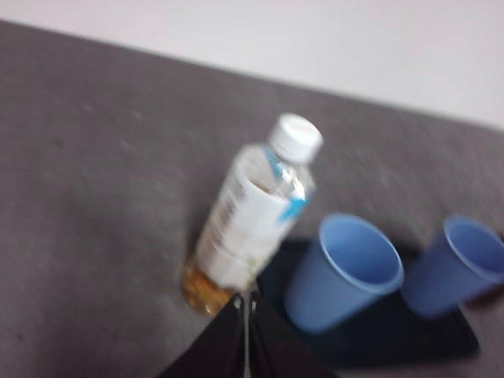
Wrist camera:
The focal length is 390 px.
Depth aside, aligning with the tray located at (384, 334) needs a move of 151 millimetres to the right and 213 millimetres down.
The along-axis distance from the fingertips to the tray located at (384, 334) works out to 259 millimetres.
